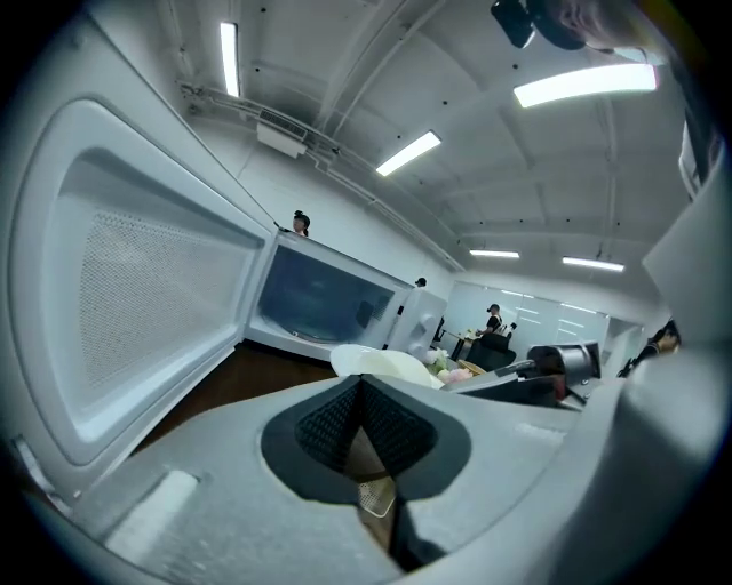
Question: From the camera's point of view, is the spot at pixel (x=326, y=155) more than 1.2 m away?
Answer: yes

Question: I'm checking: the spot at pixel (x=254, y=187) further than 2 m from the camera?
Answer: yes

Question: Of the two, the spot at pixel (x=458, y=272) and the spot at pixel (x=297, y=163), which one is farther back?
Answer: spot at pixel (x=458, y=272)

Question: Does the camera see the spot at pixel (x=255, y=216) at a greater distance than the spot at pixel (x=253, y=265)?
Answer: no

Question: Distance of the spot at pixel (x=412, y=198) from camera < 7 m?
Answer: yes

